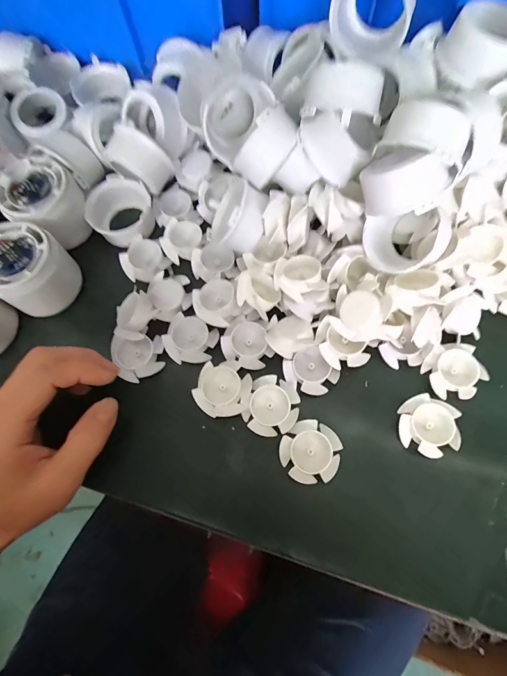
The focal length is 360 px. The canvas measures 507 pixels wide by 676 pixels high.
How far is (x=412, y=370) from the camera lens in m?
0.270

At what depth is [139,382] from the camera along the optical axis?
0.270m

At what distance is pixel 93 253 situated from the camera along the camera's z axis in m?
0.304

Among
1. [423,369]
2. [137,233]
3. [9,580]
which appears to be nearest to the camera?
[423,369]

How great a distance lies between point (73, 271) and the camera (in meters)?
0.285

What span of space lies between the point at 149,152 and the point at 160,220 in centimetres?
5.4

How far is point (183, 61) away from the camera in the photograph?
28.4 centimetres

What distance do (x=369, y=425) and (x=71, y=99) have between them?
391mm

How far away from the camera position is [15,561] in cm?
88.0

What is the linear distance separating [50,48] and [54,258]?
273 millimetres

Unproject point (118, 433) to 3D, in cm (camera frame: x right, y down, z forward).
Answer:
(-9.8, 6.9, 26.2)

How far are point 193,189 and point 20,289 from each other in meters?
0.167

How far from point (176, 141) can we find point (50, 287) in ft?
0.505

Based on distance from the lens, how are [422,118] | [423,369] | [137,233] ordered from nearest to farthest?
[422,118] < [423,369] < [137,233]

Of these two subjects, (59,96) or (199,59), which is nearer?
(199,59)

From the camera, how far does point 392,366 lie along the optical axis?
0.271 m

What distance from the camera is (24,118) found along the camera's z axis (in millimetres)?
332

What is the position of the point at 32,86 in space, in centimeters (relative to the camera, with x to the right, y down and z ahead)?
(-20.6, -23.5, 33.7)

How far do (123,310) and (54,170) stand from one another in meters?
0.120

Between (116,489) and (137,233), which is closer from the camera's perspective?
(116,489)

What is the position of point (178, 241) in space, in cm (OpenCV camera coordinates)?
(-6.1, -8.0, 29.7)

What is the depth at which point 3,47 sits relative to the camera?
13.34 inches

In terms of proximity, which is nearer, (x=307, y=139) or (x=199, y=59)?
(x=307, y=139)
